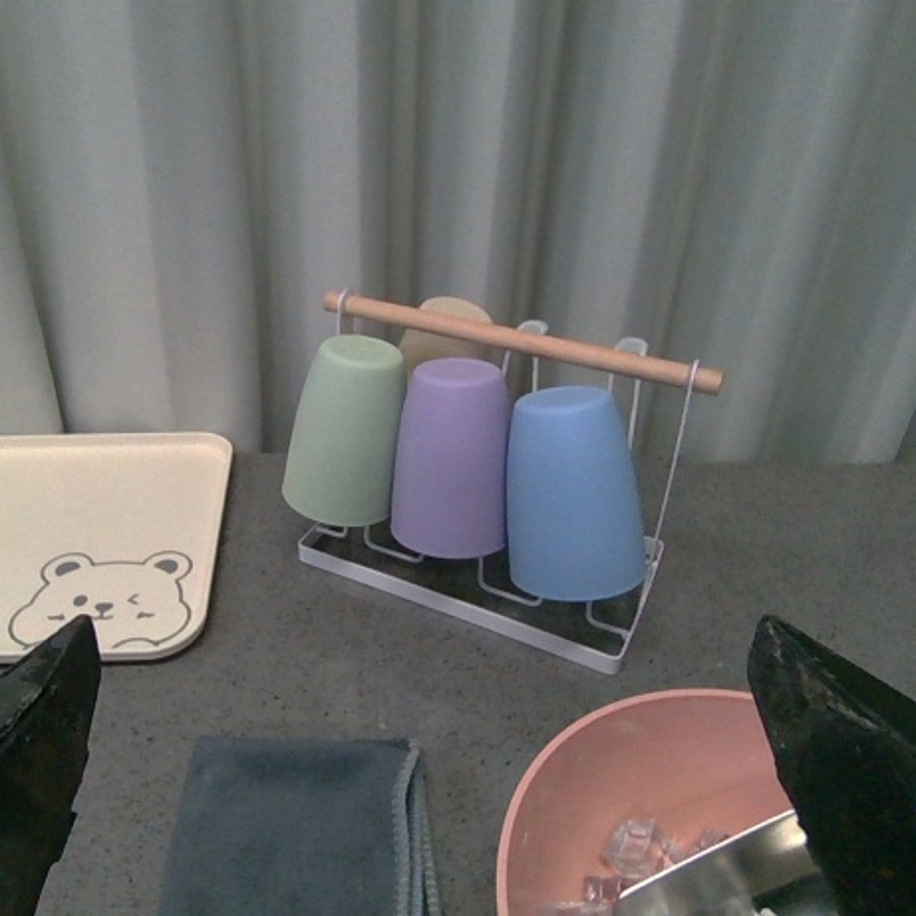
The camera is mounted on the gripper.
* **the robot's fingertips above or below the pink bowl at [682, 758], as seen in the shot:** above
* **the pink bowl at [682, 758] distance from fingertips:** 296 millimetres
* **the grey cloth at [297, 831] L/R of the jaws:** left
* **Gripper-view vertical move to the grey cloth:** down
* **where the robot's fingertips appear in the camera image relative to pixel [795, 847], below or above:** above
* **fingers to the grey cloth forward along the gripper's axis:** 162 millimetres
